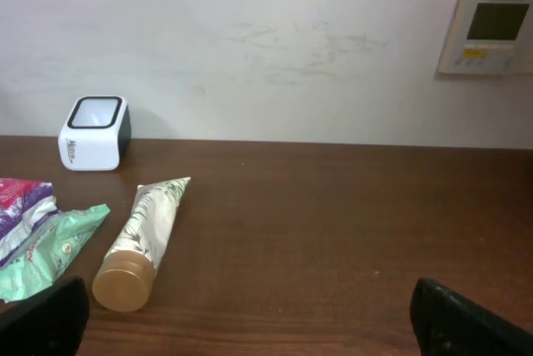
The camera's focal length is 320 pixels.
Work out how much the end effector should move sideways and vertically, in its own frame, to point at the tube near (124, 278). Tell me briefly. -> Move 10.2 cm left and 11.8 cm down.
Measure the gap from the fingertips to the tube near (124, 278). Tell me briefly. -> About 20.7 cm straight-line.
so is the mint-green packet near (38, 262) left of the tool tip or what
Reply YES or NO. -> YES
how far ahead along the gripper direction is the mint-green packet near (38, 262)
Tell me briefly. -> 15.0 cm more.
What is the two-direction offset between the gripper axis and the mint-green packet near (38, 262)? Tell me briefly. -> Move the gripper 18.3 cm left and 11.4 cm down.
